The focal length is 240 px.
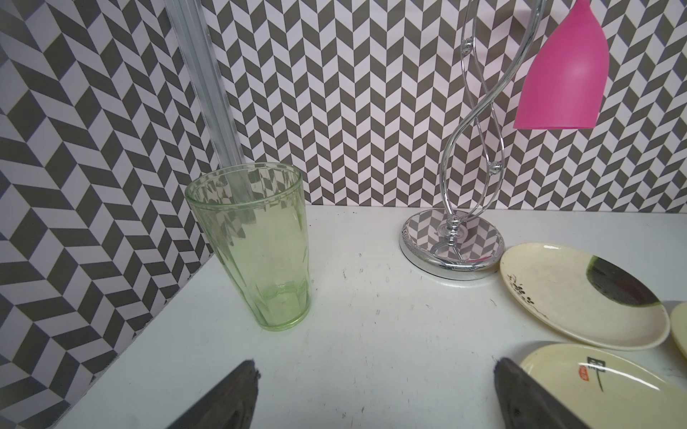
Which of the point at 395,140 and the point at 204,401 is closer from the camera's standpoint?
the point at 204,401

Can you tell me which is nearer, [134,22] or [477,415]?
[477,415]

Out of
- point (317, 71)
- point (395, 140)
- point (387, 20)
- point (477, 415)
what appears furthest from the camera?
point (395, 140)

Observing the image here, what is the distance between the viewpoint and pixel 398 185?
477mm

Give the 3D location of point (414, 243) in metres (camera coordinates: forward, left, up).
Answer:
(0.346, -0.074, -0.018)

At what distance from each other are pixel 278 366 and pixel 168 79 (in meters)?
0.385

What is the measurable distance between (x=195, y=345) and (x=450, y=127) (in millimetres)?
458

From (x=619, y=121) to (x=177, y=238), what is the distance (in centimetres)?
69.7

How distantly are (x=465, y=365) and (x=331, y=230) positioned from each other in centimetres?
26.0

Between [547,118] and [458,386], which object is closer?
[458,386]

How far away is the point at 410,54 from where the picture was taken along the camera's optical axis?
0.366 m

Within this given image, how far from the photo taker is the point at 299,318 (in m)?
0.257

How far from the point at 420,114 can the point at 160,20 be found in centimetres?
38.4

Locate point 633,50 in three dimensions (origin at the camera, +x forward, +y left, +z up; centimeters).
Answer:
(33.2, -37.2, 23.7)

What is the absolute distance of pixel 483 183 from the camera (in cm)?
45.4

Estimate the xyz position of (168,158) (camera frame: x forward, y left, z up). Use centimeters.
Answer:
(33.4, 27.2, 9.3)

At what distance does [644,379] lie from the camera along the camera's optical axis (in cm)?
20.3

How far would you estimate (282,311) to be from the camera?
0.242 metres

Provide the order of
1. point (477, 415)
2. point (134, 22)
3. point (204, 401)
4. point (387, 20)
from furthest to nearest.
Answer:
1. point (387, 20)
2. point (134, 22)
3. point (477, 415)
4. point (204, 401)

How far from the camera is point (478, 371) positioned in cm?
21.6

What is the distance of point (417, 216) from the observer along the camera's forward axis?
0.402 meters

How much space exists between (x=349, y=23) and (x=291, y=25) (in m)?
0.088

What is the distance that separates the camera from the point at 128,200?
11.05 inches
